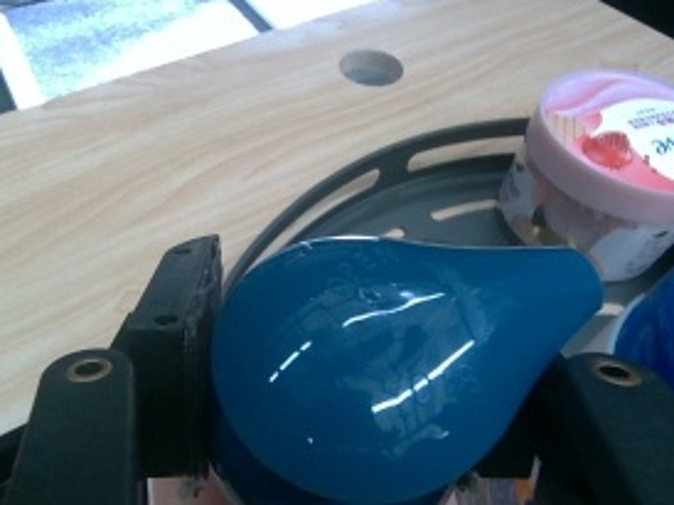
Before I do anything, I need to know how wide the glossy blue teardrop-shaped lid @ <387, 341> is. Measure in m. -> Looks like 0.047 meters.
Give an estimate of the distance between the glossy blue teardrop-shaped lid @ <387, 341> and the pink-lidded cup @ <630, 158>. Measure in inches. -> Approximately 9.4 inches.
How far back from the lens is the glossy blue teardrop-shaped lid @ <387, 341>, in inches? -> I'd say 2.9 inches.
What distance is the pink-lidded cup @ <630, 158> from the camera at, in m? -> 0.248 meters.
